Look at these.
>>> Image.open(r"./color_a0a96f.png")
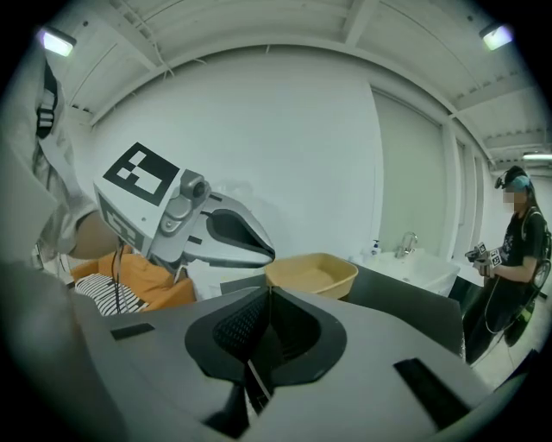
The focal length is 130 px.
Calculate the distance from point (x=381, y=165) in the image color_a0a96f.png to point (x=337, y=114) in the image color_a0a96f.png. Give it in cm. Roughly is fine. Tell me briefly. Approximately 53 cm.
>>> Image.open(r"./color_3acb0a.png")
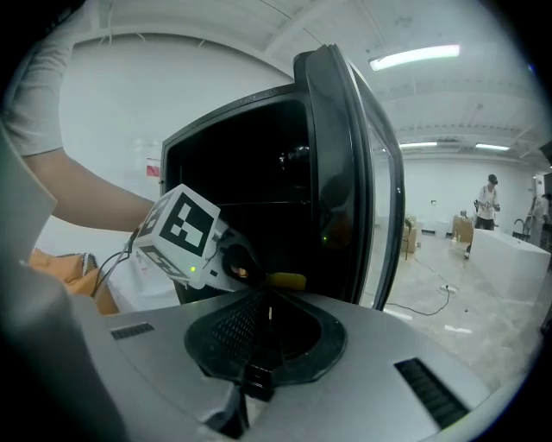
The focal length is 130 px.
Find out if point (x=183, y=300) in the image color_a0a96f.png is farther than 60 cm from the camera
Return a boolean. True
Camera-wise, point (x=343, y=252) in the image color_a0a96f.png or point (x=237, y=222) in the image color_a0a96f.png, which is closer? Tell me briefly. Point (x=237, y=222) in the image color_a0a96f.png, it seems.
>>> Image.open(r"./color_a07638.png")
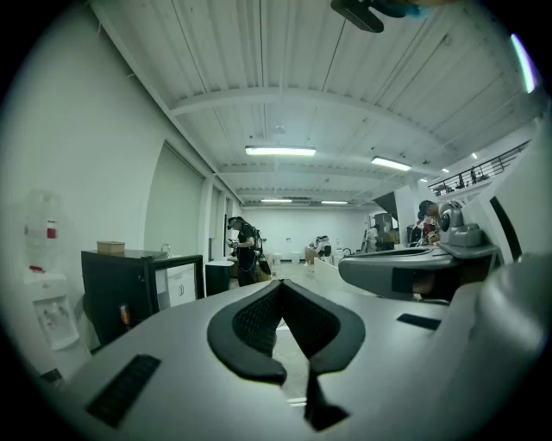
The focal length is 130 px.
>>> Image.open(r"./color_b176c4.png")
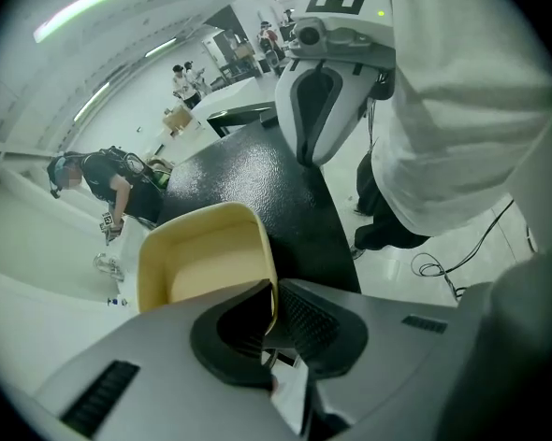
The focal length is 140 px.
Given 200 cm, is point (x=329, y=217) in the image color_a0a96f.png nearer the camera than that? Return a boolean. True
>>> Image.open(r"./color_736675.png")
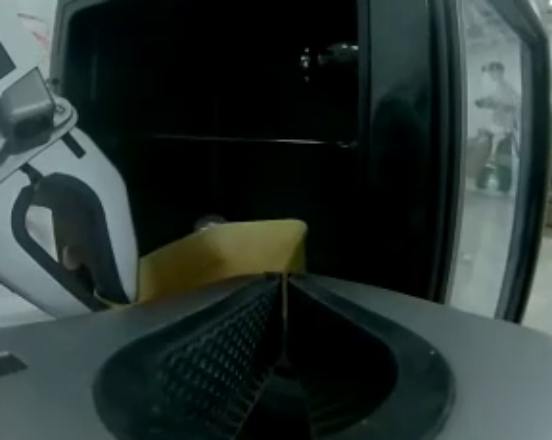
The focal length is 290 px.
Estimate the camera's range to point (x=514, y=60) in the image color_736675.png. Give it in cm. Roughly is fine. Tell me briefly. 23 cm from the camera.
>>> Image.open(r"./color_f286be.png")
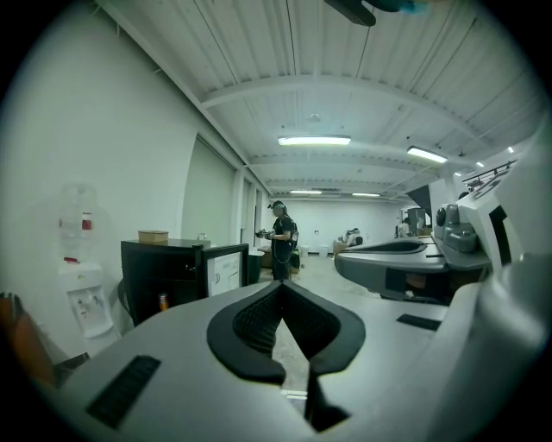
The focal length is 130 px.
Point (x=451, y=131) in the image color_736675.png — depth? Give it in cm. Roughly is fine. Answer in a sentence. Its depth is about 11 cm.
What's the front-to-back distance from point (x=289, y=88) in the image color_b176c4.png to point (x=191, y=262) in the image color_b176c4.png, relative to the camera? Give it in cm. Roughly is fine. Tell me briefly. Approximately 6 cm.
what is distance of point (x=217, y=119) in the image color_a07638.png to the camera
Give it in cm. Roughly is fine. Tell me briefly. Estimated at 157 cm.
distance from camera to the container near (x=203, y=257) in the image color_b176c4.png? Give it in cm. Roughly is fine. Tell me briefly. Roughly 16 cm.
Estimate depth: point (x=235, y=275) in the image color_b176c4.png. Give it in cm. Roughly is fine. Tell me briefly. Around 16 cm.
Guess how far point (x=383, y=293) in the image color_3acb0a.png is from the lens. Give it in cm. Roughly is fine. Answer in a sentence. It's 33 cm away.
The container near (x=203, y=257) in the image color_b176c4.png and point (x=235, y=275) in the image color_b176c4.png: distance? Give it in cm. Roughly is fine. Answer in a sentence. That's roughly 5 cm.
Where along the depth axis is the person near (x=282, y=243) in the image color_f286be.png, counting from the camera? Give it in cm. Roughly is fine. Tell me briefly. Looks like 203 cm.
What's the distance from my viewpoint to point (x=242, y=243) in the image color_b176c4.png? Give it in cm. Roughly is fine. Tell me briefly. About 16 cm.
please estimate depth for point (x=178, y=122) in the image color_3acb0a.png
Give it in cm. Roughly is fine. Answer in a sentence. I'd estimate 70 cm.
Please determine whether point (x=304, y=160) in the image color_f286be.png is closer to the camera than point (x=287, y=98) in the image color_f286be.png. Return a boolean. False
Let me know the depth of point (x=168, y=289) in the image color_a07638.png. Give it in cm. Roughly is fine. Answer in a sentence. I'd say 46 cm.
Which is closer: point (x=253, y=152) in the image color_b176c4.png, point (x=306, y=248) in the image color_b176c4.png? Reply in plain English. Point (x=306, y=248) in the image color_b176c4.png, by the look of it.
